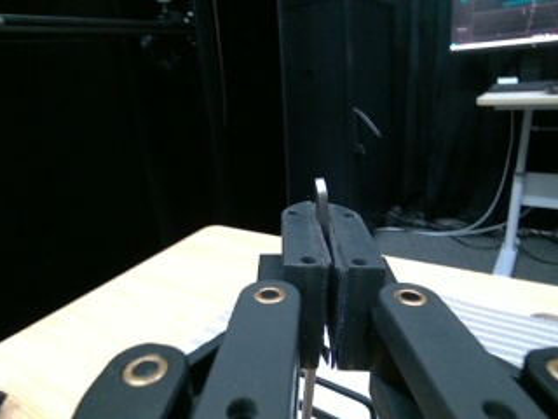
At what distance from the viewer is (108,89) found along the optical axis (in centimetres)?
119.5

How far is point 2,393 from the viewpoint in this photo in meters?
0.360

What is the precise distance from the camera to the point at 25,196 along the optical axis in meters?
1.024

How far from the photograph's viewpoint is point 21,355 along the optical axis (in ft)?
1.418

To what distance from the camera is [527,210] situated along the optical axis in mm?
1744

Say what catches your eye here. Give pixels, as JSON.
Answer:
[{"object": "thin metal utensil handle", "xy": [319, 198]}]

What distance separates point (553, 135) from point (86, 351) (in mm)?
1897

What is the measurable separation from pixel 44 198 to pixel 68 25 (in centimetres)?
47.5

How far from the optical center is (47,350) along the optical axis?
436 mm

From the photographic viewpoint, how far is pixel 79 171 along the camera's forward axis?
1145mm

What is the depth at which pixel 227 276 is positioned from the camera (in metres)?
0.547

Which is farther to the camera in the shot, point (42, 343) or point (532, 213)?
point (532, 213)

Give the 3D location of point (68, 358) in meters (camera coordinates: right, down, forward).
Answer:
(-0.230, 0.164, 0.417)

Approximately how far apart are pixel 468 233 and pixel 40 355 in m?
1.911

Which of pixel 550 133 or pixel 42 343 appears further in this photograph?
pixel 550 133

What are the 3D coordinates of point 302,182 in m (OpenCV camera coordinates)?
(0.105, -0.118, 1.665)

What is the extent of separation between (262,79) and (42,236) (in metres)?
0.934

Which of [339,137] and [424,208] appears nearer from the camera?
[339,137]
